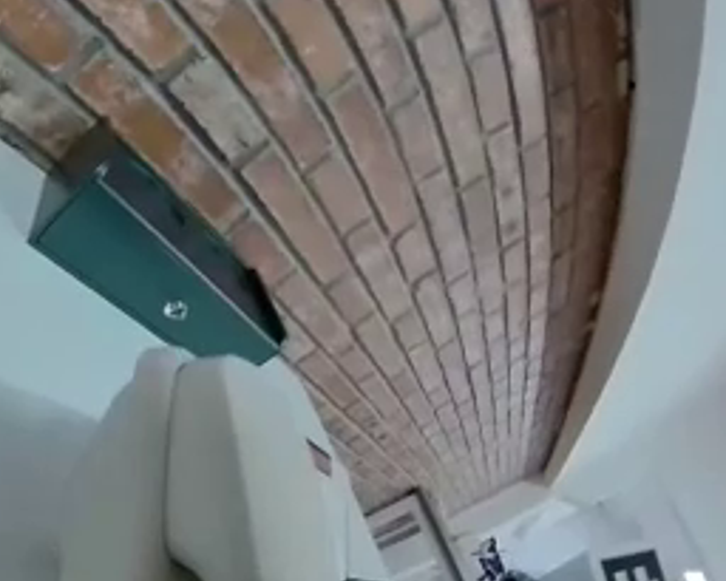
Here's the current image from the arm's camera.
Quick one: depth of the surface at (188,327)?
Looks like 351mm.
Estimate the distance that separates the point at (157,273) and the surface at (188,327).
61mm or so.
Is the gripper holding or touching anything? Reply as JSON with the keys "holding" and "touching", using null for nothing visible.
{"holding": null, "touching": null}
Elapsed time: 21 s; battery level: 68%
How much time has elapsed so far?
21 seconds
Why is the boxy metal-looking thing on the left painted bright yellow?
It isn't yellow; it's dark green.
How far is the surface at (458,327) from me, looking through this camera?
Roughly 944mm from the viewpoint.
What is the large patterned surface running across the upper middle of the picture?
It is a brick wall.
